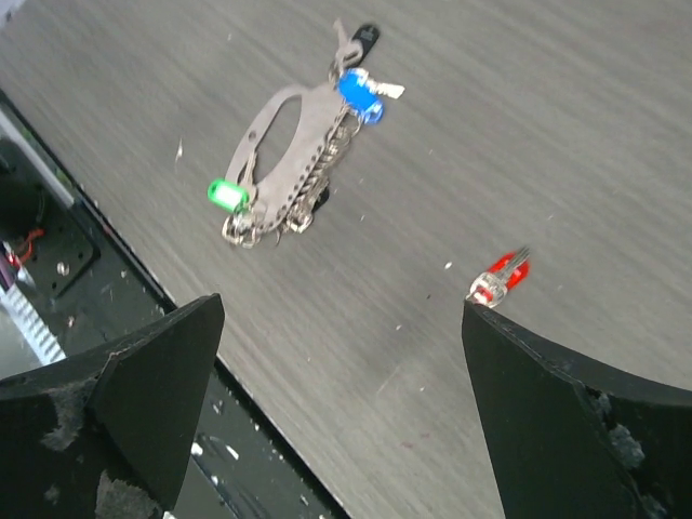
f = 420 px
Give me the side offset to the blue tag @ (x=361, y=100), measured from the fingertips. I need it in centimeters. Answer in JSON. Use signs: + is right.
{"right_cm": 1.4}

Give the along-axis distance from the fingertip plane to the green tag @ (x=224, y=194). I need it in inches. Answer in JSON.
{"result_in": 8.2}

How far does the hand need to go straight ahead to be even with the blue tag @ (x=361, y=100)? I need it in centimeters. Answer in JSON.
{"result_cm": 25.3}

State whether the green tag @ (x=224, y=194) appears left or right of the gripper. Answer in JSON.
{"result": "left"}

